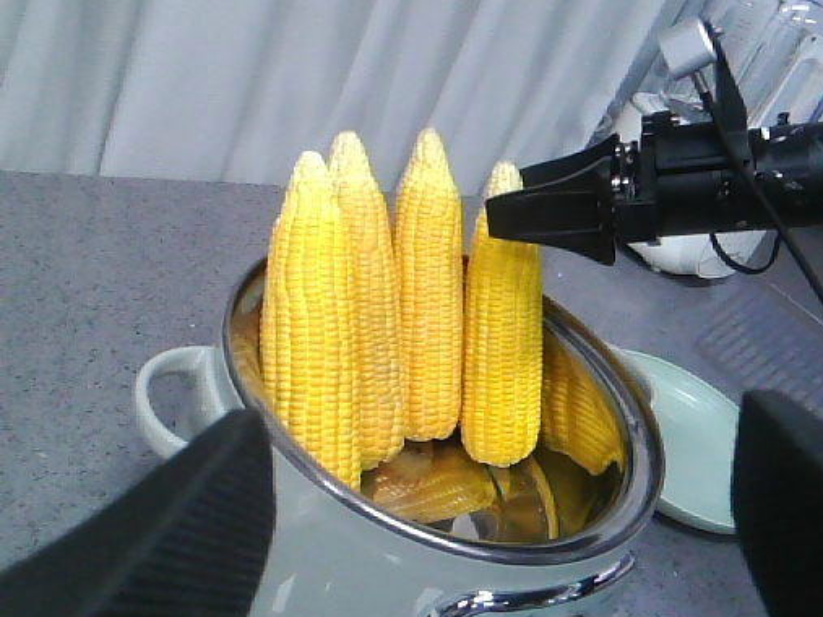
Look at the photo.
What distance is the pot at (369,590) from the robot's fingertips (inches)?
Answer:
9.3 inches
